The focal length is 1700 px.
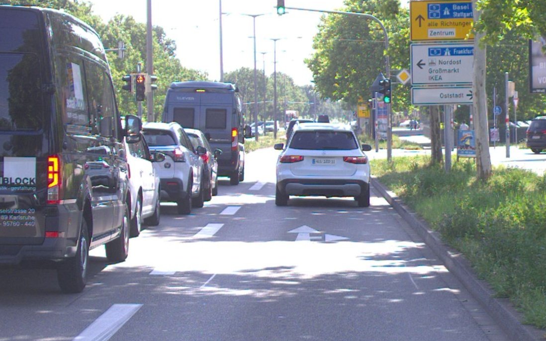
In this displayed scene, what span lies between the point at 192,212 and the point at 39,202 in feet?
48.9

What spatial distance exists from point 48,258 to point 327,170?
17.9 meters

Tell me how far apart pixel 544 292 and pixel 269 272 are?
555cm

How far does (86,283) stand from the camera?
1538 centimetres

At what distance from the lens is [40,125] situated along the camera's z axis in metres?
14.4

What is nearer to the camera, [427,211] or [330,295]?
[330,295]

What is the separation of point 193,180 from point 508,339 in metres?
16.7

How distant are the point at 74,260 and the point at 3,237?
649 mm

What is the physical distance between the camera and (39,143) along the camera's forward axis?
47.2 ft

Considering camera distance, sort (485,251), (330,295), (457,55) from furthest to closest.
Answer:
(457,55) → (485,251) → (330,295)

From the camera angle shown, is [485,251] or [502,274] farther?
[485,251]

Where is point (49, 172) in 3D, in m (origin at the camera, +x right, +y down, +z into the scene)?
(-1.88, 0.02, 14.43)

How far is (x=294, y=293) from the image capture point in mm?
15751

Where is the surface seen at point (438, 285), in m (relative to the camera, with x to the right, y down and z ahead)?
(1.61, 1.11, 16.60)

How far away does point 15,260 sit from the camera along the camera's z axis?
46.8ft

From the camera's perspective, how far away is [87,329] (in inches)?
504

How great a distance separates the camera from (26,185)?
14369 millimetres

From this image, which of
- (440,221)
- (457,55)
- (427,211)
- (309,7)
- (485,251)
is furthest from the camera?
(309,7)

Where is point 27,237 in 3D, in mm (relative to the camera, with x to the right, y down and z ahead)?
(-2046, 553, 14302)

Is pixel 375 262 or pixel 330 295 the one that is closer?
pixel 330 295

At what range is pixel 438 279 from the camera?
17.1 meters

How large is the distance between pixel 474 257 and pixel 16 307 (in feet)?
18.3

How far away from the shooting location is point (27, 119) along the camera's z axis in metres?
14.4
